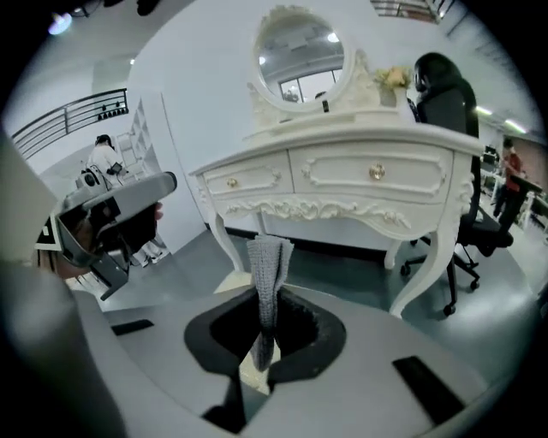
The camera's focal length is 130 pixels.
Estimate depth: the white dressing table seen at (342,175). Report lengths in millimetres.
Looks like 269mm.
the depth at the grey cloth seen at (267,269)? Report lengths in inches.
Depth: 3.8in.
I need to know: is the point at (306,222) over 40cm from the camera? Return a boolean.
true
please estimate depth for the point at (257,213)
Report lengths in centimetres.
I'd say 94.1cm.
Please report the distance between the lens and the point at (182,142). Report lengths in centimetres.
The camera is 107.2cm from the point at (182,142).
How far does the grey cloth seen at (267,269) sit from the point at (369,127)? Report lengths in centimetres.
I'd say 29.8cm.
